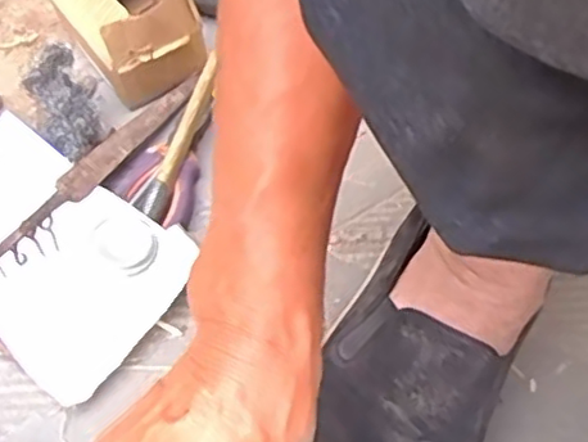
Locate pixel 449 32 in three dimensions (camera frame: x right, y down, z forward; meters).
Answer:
(0.030, -0.036, 0.144)

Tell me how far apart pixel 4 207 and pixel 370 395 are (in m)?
0.26

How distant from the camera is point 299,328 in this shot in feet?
0.91

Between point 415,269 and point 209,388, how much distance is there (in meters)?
0.20

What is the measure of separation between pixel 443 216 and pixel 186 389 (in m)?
0.14

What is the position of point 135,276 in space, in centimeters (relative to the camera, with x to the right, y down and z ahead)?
(-10.1, 3.6, 47.2)

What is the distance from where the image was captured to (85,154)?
0.52m

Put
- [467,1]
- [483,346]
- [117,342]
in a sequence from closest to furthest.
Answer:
[467,1]
[483,346]
[117,342]

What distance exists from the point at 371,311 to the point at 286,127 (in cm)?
20.0

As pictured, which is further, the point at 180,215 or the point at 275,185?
the point at 180,215

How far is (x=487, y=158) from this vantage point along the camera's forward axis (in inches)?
6.36

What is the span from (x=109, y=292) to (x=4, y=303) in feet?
0.21

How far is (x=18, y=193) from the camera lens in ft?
1.58

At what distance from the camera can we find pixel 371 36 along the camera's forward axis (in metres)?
0.17

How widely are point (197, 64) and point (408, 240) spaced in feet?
0.78

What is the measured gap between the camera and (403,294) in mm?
437

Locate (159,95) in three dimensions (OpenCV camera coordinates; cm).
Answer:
(-10.8, -10.1, 59.2)

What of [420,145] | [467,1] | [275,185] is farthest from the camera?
[275,185]

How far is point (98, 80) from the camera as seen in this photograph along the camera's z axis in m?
0.61

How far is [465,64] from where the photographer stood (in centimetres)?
14.5

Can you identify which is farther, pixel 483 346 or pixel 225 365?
pixel 483 346

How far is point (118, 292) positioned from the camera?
0.47 meters
